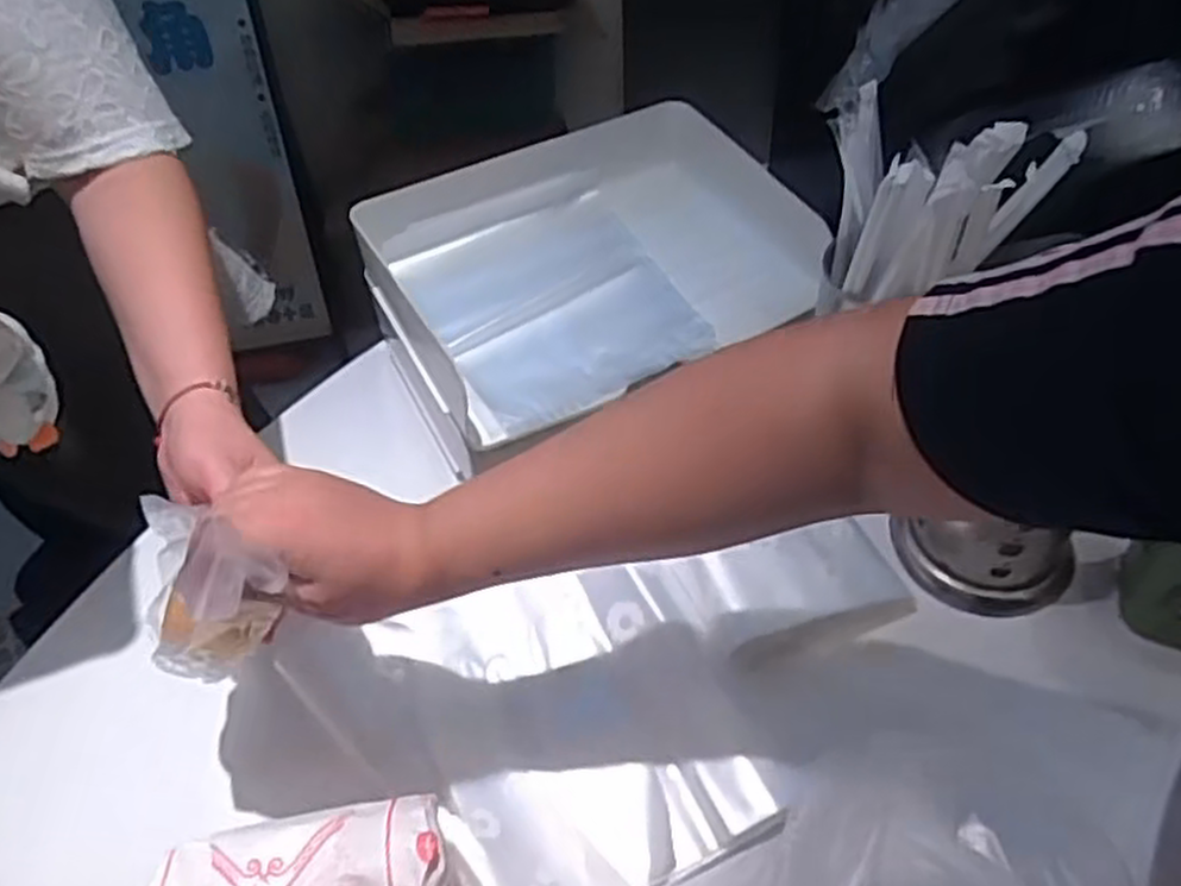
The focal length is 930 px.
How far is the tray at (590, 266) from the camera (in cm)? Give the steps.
Opposite edges: (422, 411), (822, 219)
Physical size ≈ 36.0 cm
Size in the image = √((822 − 422)² + (411 − 219)²) = 444 px
Depth = focal length × physical size / size in the image = 930 × 36.0 / 444 = 75.4 cm
